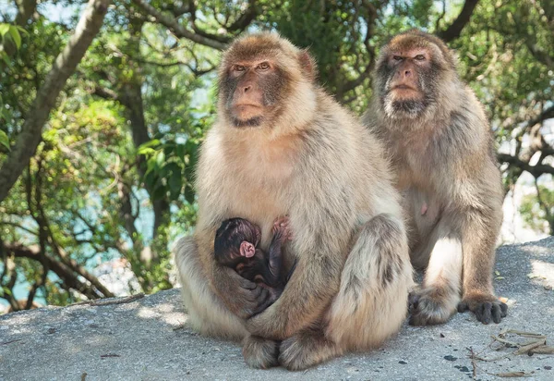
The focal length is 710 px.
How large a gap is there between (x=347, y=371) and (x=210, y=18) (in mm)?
7494

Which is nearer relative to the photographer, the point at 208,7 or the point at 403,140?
the point at 403,140

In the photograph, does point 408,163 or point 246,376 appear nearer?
point 246,376

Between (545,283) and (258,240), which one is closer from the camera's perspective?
(258,240)

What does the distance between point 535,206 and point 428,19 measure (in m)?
5.06

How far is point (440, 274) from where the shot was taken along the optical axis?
460cm

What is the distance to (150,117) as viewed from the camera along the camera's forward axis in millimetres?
11125

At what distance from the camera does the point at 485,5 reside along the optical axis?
940cm

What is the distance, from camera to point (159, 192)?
23.2 feet

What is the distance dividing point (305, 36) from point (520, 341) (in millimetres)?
4196

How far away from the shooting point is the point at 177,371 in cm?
378

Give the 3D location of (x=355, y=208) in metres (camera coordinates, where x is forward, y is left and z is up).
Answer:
(3.86, -0.43, -0.10)

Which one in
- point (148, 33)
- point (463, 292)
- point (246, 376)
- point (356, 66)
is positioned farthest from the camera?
point (148, 33)

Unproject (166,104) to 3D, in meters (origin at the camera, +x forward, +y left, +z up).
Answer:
(10.74, 1.67, 1.31)

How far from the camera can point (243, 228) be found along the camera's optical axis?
3.92 meters

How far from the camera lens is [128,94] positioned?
10.3 m

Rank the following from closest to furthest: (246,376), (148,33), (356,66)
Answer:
1. (246,376)
2. (356,66)
3. (148,33)

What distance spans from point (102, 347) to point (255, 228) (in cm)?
120

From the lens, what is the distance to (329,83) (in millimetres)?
7938

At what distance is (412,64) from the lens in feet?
15.3

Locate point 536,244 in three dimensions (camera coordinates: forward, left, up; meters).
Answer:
(5.98, -2.19, -0.45)

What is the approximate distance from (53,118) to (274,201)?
245 inches

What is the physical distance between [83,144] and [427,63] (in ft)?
19.7
